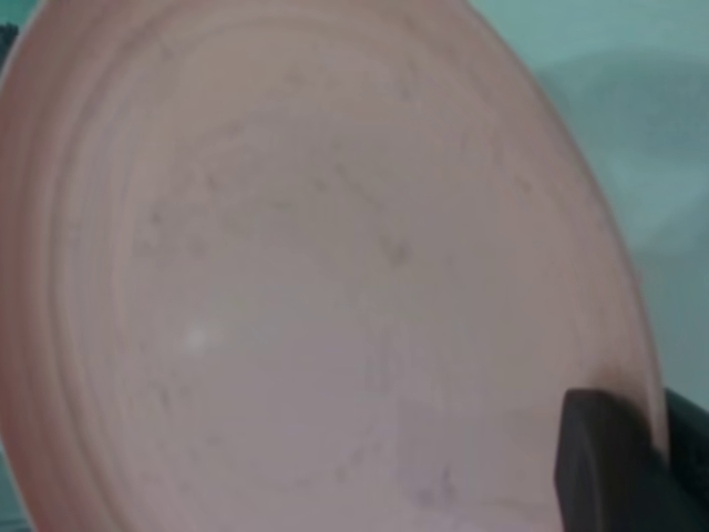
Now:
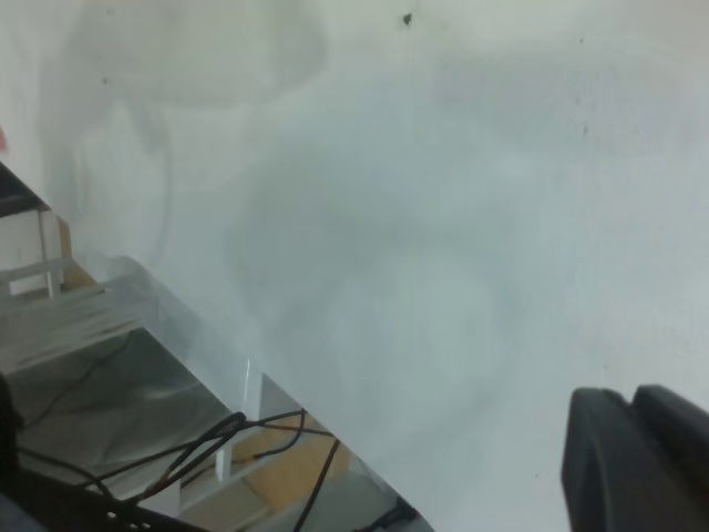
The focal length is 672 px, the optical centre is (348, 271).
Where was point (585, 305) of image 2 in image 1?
out of view
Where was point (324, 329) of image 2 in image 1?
out of view
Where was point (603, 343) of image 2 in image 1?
out of view
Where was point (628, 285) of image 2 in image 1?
out of view
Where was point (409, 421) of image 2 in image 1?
out of view
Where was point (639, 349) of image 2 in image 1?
out of view
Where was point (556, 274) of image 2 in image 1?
out of view
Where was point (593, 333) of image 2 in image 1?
out of view
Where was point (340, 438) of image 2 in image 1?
out of view
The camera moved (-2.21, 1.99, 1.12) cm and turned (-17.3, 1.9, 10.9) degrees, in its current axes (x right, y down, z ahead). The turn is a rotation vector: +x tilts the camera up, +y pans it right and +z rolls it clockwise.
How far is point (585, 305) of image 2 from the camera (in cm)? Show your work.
Same point in image 1: out of view, so can't triangulate
Depth: about 24.9 cm
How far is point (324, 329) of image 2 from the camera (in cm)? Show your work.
Same point in image 1: out of view, so can't triangulate
Depth: about 37.3 cm
